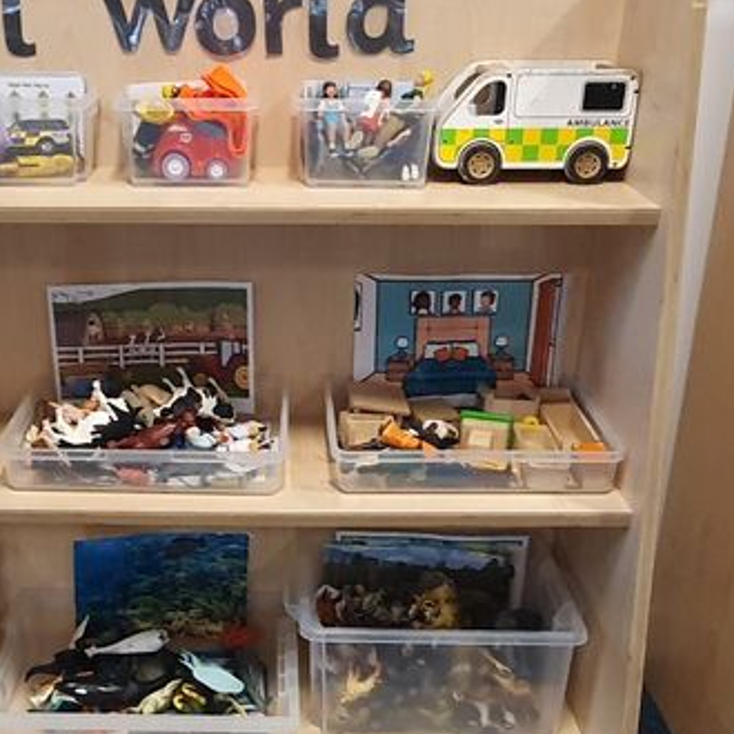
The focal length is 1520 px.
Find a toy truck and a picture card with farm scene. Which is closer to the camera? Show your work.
Toy truck: pixel (537, 121), depth ≈ 180.9 cm
Picture card with farm scene: pixel (152, 336), depth ≈ 206.2 cm
Compare the depths: 180.9 < 206.2
Closer to the camera: toy truck
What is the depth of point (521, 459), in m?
1.879
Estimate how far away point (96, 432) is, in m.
1.928
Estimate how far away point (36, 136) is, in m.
1.815
